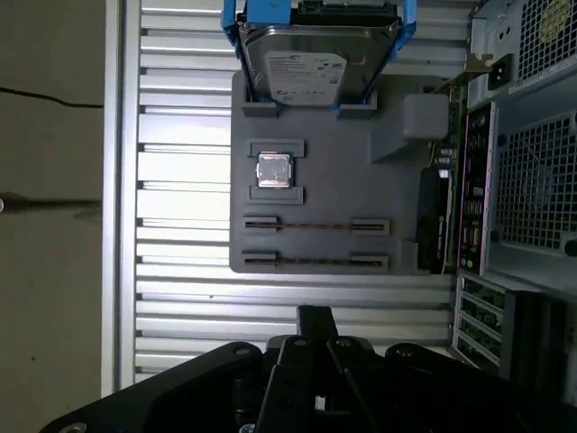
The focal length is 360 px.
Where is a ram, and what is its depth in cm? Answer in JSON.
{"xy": [315, 262], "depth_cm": 36.3}
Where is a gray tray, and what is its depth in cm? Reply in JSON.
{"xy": [397, 244], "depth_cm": 36.6}
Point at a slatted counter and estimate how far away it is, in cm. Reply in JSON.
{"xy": [181, 299], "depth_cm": 37.9}
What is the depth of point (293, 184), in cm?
36.3
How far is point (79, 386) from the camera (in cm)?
119.7
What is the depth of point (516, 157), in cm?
28.0
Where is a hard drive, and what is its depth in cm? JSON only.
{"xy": [311, 68], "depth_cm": 26.5}
